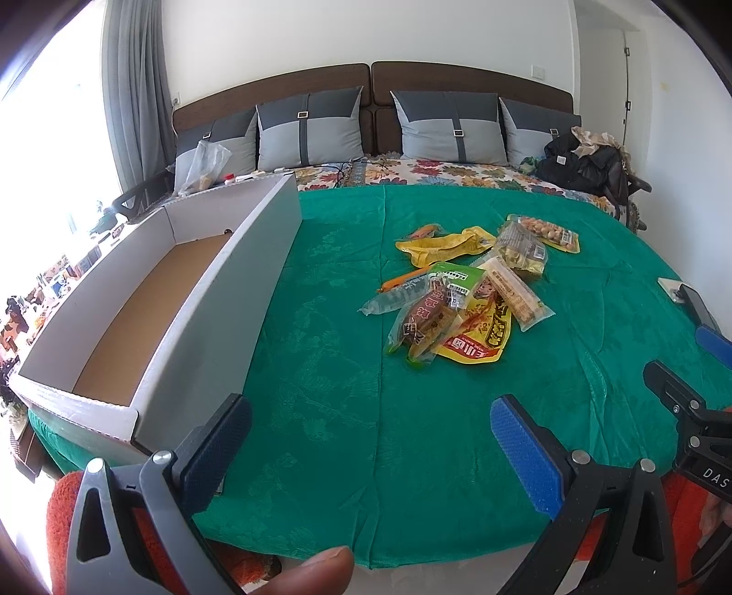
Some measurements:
In this picture, how far from the camera is the snack packets seen at column 466, row 284? A rough figure will do. Say it as you would aloud.
ten inches

Check if the long open box seen at column 150, row 293 is closer to camera than the surface at column 336, row 137. (yes/no)
yes

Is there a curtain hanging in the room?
Yes, a grey one.

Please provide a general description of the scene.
The photo shows a bedroom where a green cloth has been spread over a bed, with grey pillows lined up against a dark headboard. An open white box lies on the left side, and a pile of packaged food items rests near the middle. Black gripper jaws appear in the foreground, and a dark bag sits toward the back on the right.

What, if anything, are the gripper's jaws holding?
Nothing; the jaws are empty.

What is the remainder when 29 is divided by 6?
The remainder is 5.

